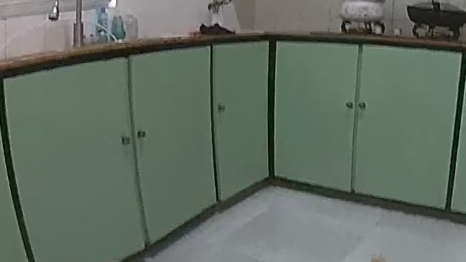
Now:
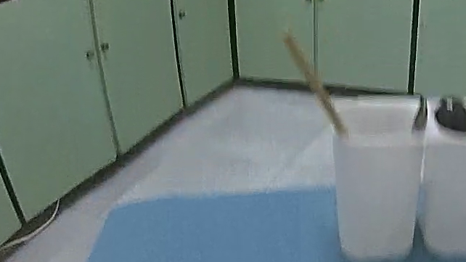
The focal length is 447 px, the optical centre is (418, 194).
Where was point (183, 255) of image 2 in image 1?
out of view
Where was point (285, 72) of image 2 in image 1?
[321, 177]
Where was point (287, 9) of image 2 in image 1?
[327, 113]
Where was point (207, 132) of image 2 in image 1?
[239, 232]
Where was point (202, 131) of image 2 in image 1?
[234, 230]
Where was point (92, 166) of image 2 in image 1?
[119, 253]
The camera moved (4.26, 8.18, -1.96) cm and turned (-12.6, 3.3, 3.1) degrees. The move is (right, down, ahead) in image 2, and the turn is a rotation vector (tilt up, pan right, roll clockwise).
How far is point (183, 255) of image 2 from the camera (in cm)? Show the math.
Match in image 1: out of view, so can't triangulate
Depth by eye ≈ 37.7 cm
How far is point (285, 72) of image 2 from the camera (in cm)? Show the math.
Match in image 1: (321, 177)
Lens distortion: too large to triangulate
Depth by eye ≈ 208.7 cm
